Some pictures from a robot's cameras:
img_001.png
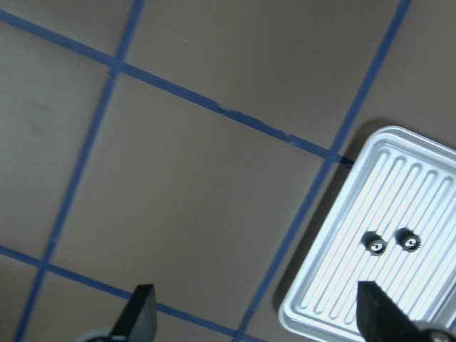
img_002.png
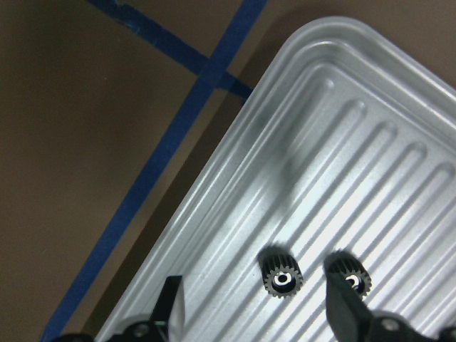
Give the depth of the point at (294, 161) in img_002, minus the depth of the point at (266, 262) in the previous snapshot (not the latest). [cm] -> -20.6 centimeters.
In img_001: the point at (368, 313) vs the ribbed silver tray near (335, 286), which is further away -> The ribbed silver tray near (335, 286).
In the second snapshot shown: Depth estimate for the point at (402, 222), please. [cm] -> 18.2 centimeters.
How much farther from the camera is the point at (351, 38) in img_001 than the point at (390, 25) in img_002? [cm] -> 16.6 centimeters.
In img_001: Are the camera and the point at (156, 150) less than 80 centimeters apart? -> Yes.
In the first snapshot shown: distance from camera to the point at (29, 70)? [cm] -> 32.7 centimeters.
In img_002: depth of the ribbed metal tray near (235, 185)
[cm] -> 17.7 centimeters.
